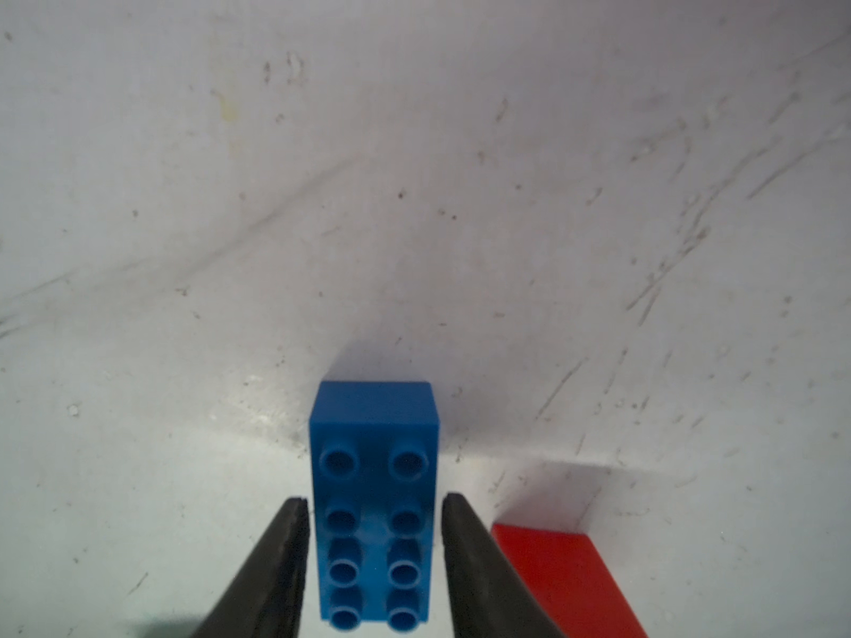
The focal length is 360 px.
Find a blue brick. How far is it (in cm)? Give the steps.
Pixel: (373, 421)
Edges: (314, 506), (433, 507)
Size in pixels = √((433 − 314)² + (507 − 506)²) = 119 px
True size ≈ 3.0 cm
Distance from the camera = focal length × true size / size in pixels = 360 × 3.0 / 119 = 9.1 cm
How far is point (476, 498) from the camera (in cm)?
11.5
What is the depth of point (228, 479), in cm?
11.5
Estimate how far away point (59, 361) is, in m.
0.10
